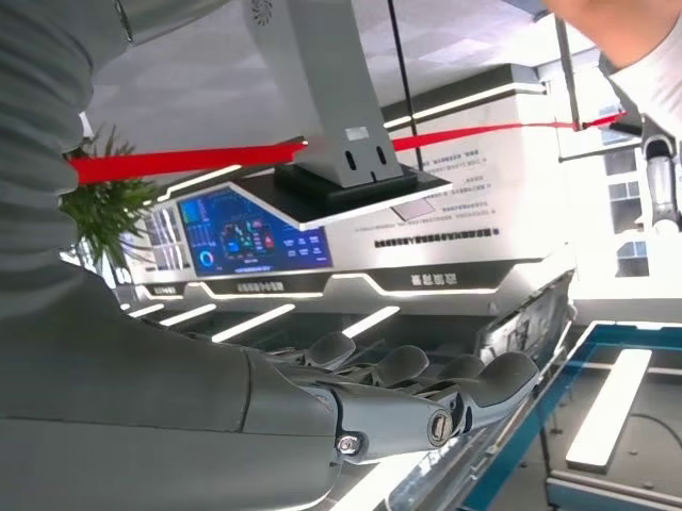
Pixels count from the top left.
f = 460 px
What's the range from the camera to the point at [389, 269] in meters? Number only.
5.44
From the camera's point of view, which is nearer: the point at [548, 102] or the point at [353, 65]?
point at [353, 65]
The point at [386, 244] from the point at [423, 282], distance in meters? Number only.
0.64
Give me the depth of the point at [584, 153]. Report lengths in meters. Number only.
4.33
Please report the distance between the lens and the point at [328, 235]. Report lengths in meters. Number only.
5.88
